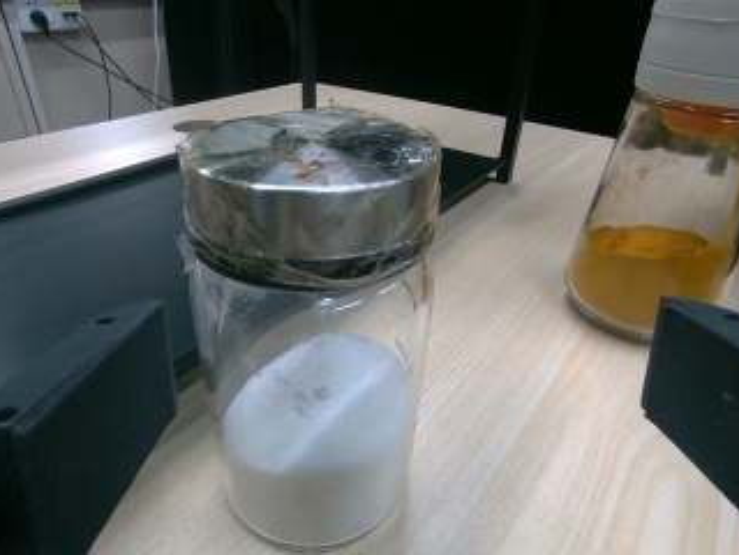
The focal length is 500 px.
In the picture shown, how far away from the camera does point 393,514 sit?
16.4cm

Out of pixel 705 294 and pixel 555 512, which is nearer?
pixel 555 512

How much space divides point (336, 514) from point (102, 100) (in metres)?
1.832

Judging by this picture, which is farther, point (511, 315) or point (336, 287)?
point (511, 315)

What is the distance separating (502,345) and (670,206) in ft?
0.313

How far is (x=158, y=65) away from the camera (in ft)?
5.595

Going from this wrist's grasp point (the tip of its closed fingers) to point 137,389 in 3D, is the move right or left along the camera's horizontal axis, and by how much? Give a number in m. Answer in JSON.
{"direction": "left", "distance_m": 0.045}

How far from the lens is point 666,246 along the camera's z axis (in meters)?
0.222

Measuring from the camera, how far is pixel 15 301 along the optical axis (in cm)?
24.1

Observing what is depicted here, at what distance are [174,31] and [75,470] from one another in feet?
5.843

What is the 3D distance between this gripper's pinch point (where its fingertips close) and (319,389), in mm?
29

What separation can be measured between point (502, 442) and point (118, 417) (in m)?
0.154

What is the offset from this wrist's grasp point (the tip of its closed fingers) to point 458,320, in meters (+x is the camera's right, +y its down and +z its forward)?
(0.037, 0.014, 0.146)

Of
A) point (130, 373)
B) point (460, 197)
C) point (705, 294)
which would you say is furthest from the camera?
point (460, 197)

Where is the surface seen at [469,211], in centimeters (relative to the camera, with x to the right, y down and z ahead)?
(7.5, -4.9, 37.6)

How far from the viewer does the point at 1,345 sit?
0.215 metres

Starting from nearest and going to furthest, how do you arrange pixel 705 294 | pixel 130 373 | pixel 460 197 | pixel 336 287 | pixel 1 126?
pixel 130 373 → pixel 336 287 → pixel 705 294 → pixel 460 197 → pixel 1 126

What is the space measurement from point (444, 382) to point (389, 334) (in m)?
0.109

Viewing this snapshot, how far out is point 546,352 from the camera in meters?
0.241

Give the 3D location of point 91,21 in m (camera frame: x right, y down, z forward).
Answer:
(-0.841, -0.772, 1.503)

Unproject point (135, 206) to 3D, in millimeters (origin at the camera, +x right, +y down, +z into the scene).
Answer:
(-154, -46, 329)

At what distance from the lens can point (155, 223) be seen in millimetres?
312

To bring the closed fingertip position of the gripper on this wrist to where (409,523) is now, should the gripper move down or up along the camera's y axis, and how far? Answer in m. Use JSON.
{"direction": "down", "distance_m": 0.071}

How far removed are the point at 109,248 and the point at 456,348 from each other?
200mm

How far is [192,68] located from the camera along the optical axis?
5.232ft

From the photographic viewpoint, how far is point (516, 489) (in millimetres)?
174
